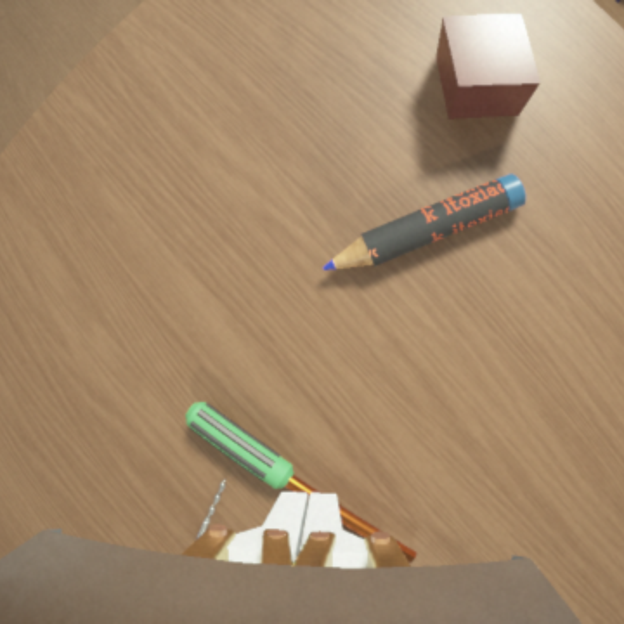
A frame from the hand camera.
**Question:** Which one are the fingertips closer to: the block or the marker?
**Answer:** the marker

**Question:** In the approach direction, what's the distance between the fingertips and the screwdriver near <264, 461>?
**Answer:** 2.5 inches

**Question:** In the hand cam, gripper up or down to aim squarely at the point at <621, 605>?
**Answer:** down

